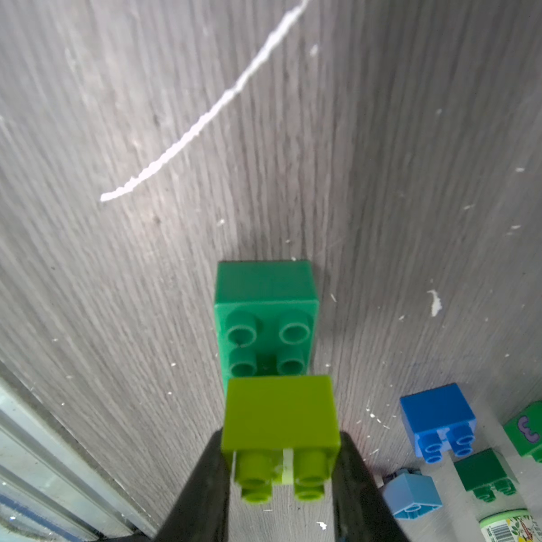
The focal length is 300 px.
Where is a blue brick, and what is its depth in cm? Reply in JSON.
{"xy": [439, 420], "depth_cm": 15.6}
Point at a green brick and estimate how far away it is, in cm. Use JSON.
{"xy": [280, 435], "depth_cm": 7.6}
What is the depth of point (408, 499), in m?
0.22
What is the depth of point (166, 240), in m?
0.10
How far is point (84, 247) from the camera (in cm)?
9.3
